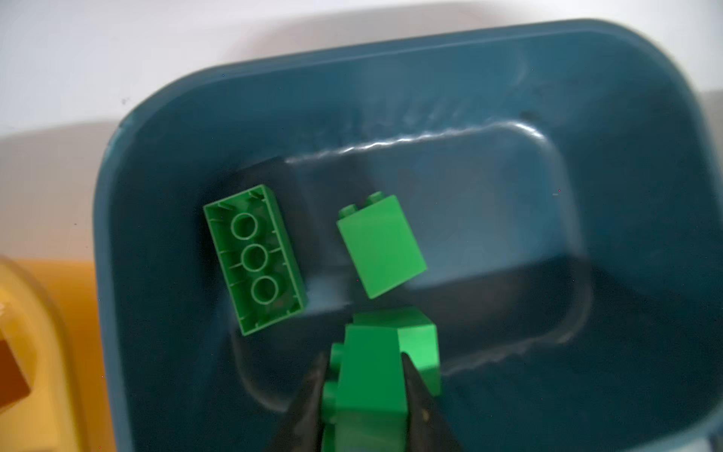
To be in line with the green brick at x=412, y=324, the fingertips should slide 27 millimeters to the right.
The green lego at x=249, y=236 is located 76 millimeters from the end effector's fingertips.
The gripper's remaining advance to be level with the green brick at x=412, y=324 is 29 millimeters.
